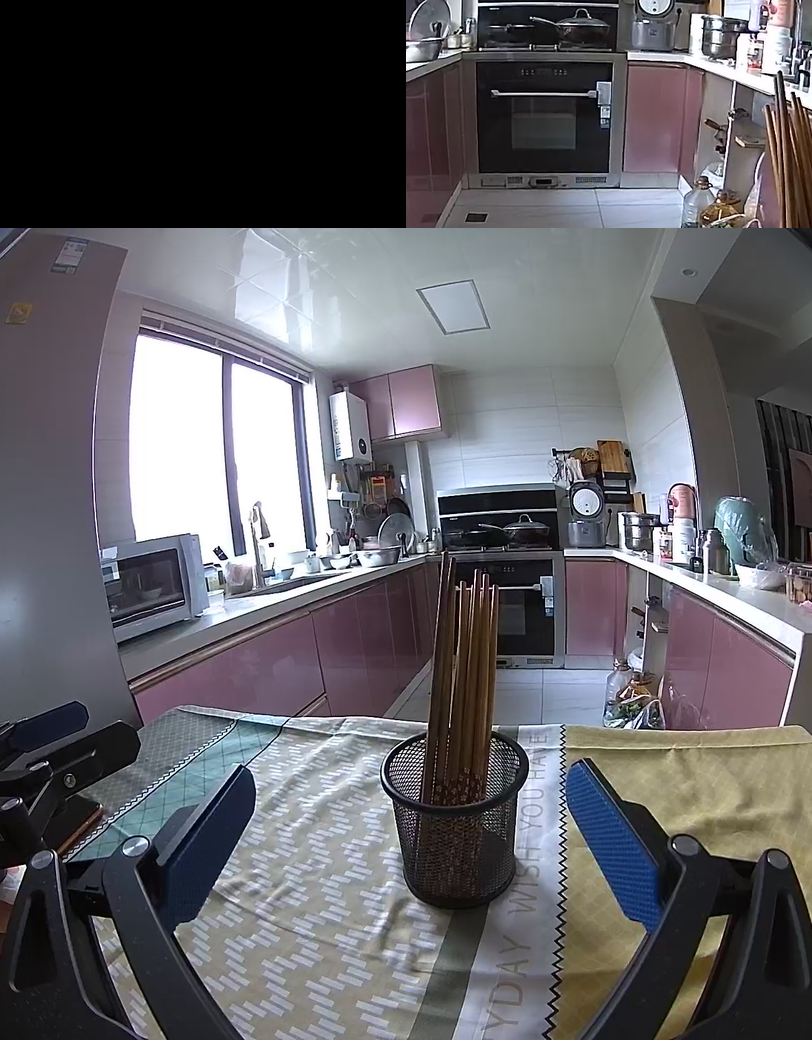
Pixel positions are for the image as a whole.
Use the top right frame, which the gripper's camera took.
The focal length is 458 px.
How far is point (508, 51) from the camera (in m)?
2.340
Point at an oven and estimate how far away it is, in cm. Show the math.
Location: (545, 126)
Edges: (474, 119), (623, 119)
Span in pixels = 623 - 474 = 149 px
Actual span ~ 82.7 cm
Distance from the camera = focal length * actual span / span in pixels = 458 * 82.7 / 149 = 254.2 cm
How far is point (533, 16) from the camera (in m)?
2.579
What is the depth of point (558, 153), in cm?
256.8
